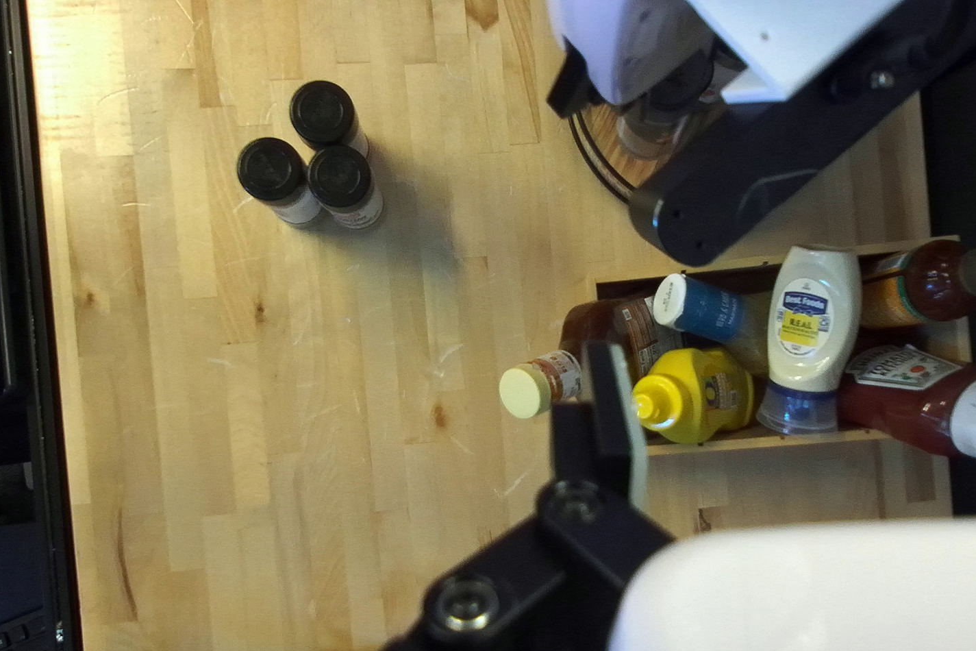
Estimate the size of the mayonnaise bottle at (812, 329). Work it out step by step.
Actual size ≈ 13.8 cm
Opposite edges: (797, 433), (825, 246)
Apparent size = √((825 − 797)² + (433 − 246)²) = 189 px
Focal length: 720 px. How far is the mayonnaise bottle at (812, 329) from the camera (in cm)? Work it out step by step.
Depth = focal length × actual size ÷ apparent size = 720 × 13.8 ÷ 189 = 52.6 cm
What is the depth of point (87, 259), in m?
0.589
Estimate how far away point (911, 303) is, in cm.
50.4
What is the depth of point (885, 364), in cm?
52.6
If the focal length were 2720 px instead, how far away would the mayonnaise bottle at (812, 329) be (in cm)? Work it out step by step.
Depth = focal length × actual size ÷ apparent size = 2720 × 13.8 ÷ 189 = 198.6 cm
